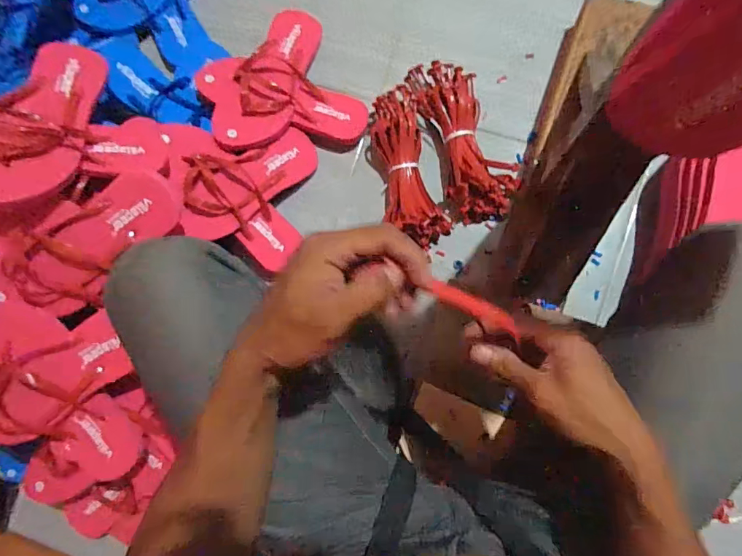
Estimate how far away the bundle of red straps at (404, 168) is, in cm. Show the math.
Edges: (378, 96), (427, 249)
True size ≈ 22.2 cm
Size in pixels = √((427 - 378)² + (249 - 96)²) = 161 px
Focal length ≈ 460 px
Distance from the camera = focal length × true size / size in pixels = 460 × 22.2 / 161 = 63.4 cm
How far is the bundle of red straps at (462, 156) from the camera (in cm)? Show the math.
Edges: (439, 60), (492, 221)
True size ≈ 23.4 cm
Size in pixels = √((492 - 439)² + (221 - 60)²) = 169 px
Distance from the camera = focal length × true size / size in pixels = 460 × 23.4 / 169 = 63.7 cm
